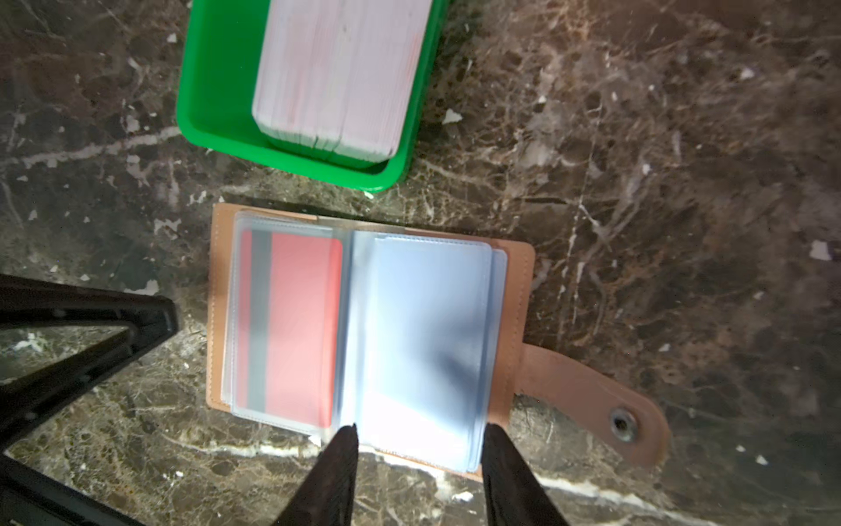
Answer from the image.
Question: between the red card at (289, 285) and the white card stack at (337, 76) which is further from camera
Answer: the red card

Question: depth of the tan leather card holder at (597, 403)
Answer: 11 centimeters

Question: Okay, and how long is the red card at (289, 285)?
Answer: 8 centimeters

